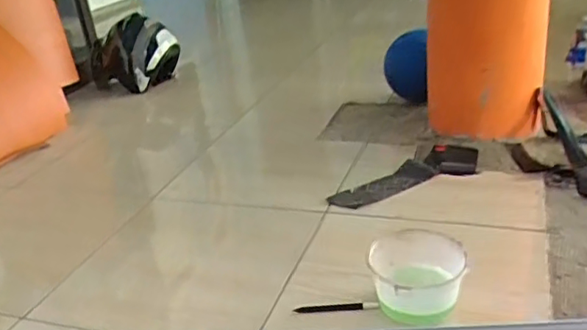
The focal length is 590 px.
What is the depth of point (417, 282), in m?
0.836
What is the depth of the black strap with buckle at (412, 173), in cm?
125.0
